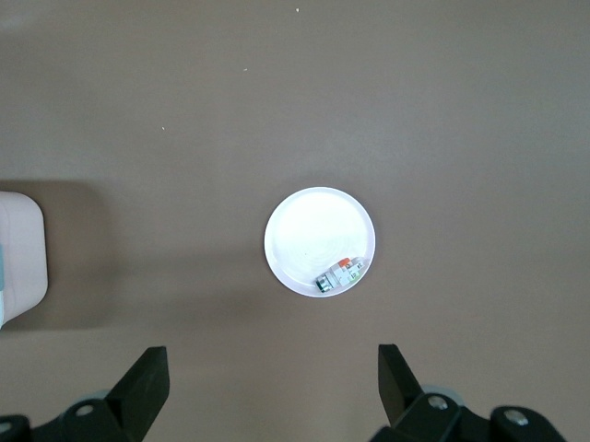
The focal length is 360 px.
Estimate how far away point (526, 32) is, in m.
0.592
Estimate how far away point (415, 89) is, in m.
0.596
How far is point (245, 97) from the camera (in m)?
0.593
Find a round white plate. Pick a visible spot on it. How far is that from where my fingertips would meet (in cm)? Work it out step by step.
Where the fingertips would meet: at (273, 352), depth: about 16.4 cm
Round white plate: at (309, 226), depth: about 60.8 cm
Ahead = object depth - fingertip depth = 60.8 - 16.4 = 44.4 cm
Right of the fingertips: about 3.2 cm
Down from the fingertips: about -5.4 cm
Total distance = sqrt(ahead^2 + right^2 + down^2) = sqrt(44.4^2 + 3.2^2 + (-5.4)^2) = 44.8 cm
